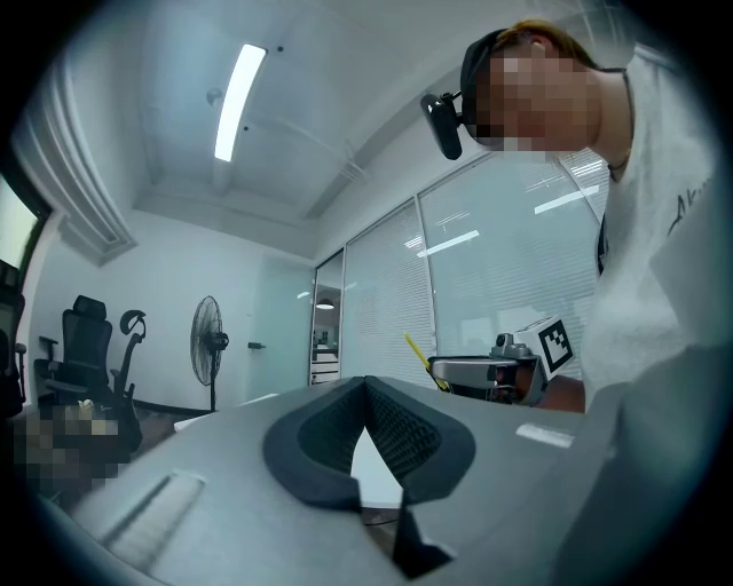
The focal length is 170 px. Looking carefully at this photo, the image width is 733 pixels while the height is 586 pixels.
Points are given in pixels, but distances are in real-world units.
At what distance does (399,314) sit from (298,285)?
6.010ft

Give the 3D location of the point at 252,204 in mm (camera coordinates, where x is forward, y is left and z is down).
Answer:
(2410, 1926, -1487)

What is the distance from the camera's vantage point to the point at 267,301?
87.99 inches

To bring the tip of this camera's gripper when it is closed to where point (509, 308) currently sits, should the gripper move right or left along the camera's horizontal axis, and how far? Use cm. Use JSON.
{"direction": "right", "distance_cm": 77.0}

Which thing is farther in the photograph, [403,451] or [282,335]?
[282,335]

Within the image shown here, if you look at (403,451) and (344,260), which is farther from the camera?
(344,260)

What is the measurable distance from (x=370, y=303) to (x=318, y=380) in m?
1.665

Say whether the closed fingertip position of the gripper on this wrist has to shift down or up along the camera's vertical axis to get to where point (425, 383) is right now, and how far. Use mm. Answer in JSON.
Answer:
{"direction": "down", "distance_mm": 559}

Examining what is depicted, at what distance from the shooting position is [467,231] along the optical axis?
1.041 metres

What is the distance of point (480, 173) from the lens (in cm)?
100.7

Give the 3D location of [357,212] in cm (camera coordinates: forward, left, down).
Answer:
(216.7, 12.1, -106.6)

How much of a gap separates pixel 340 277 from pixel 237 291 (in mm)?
1430

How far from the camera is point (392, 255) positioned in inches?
60.33

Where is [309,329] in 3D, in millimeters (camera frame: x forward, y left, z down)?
(2535, 875, 562)

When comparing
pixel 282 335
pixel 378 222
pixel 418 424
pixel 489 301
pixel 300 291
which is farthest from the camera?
pixel 300 291

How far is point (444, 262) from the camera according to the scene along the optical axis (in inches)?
44.56

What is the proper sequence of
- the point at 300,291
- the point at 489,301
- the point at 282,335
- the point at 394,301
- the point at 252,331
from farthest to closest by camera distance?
the point at 300,291
the point at 282,335
the point at 252,331
the point at 394,301
the point at 489,301

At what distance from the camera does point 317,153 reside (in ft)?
6.424

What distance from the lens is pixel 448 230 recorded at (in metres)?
1.154

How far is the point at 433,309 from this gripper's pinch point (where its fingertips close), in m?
1.101

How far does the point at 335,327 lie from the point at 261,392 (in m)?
1.331

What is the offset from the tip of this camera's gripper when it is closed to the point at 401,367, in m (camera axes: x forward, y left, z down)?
(1.110, -0.249, 0.515)

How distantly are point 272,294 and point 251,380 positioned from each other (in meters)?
1.206

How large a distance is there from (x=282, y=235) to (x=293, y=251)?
0.347 meters

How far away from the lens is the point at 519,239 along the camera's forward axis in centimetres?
79.0

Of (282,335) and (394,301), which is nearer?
(394,301)

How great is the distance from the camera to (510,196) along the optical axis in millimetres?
841
